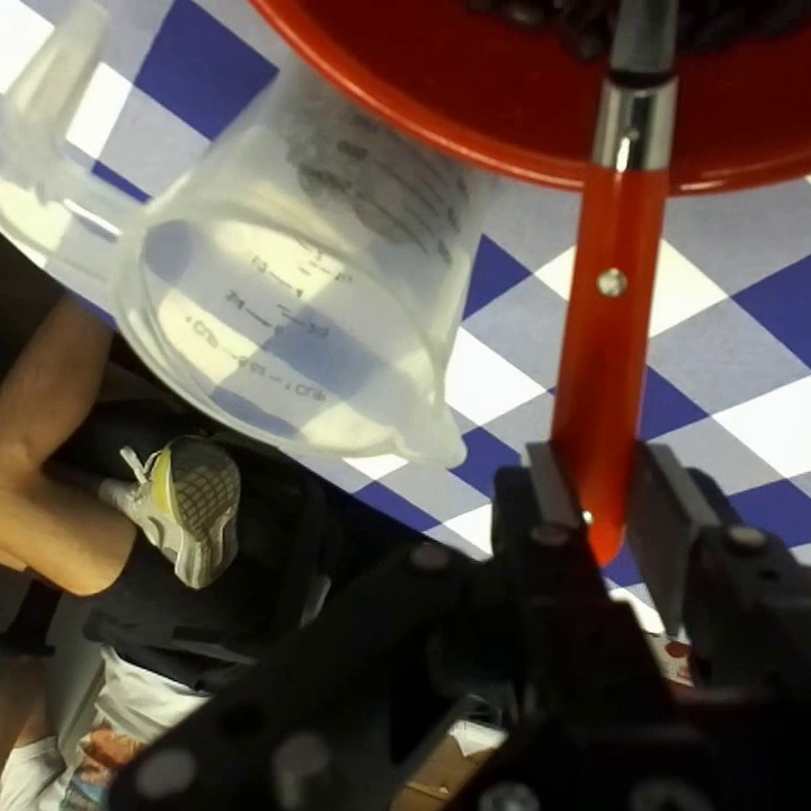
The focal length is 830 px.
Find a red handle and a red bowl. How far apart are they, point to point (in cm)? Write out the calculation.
Red handle: at (625, 195), depth ~ 14.5 cm
Red bowl: at (800, 103), depth ~ 15.8 cm
Offset in the image plane ~ 4.2 cm
Depth offset = 15.8 - 14.5 = 1.3 cm
Distance = sqrt(offset in the image plane**2 + depth offset**2) = sqrt(4.2**2 + 1.3**2) = 4.4 cm
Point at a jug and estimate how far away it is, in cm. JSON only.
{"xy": [279, 277], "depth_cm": 18.3}
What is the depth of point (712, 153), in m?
0.16
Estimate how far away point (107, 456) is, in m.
1.16
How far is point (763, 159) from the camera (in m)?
0.16
